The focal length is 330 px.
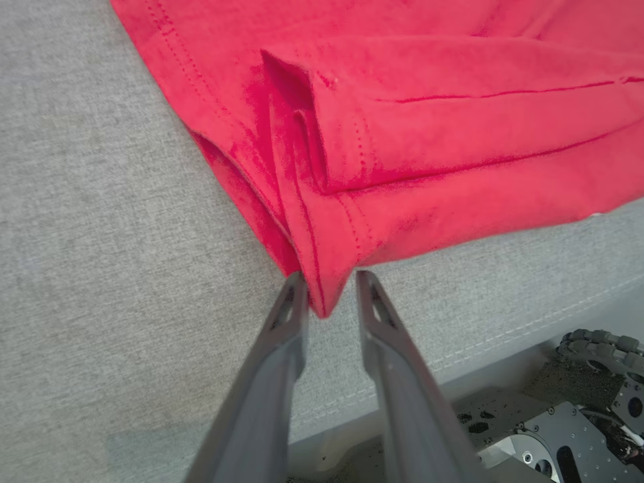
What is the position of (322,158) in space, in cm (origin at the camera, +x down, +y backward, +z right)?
(-2.8, -11.3, 0.0)

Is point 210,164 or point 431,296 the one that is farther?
point 431,296

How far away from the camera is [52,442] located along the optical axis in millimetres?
119

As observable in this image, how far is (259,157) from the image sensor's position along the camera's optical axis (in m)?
0.124

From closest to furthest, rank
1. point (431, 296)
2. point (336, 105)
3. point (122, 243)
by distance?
1. point (336, 105)
2. point (122, 243)
3. point (431, 296)

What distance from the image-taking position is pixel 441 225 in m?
0.125

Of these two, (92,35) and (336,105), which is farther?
(92,35)

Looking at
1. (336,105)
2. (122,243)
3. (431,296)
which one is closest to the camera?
(336,105)

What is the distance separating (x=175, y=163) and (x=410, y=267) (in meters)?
0.106

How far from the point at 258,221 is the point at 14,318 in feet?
0.301

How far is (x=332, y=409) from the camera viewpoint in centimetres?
14.5

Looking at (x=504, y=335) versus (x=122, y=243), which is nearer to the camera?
(x=122, y=243)

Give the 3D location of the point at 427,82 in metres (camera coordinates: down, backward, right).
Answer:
(-0.065, -0.132, 0.043)

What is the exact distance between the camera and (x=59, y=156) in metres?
0.125

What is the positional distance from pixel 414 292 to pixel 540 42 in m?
0.127

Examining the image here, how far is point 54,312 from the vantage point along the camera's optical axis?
121 mm

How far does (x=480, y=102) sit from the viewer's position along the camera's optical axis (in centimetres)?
12.9

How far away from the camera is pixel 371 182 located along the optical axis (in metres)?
0.115

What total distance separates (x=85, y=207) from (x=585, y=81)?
0.743 feet

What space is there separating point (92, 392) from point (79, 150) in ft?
0.291

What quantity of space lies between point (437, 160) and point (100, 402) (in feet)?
0.493

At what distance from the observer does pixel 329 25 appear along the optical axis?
0.139 metres

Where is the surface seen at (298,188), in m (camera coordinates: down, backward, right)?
(-0.018, -0.115, -0.008)
